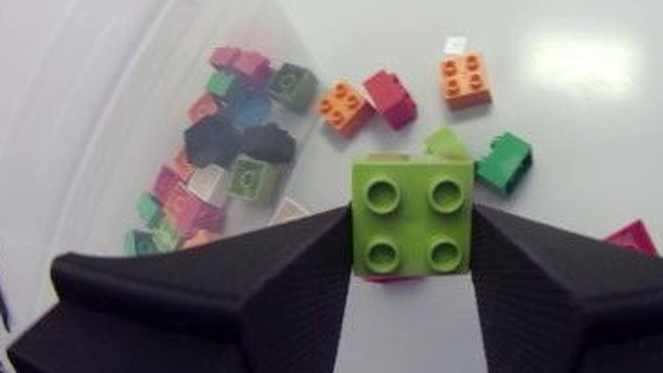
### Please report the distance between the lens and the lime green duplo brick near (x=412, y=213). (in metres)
0.10 metres

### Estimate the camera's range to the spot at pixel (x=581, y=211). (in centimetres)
22 centimetres

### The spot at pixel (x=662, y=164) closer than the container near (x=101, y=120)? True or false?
False

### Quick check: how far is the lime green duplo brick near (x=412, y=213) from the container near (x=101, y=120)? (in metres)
0.15 metres

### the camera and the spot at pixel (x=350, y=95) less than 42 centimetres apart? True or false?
True

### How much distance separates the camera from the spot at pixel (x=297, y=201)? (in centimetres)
32 centimetres

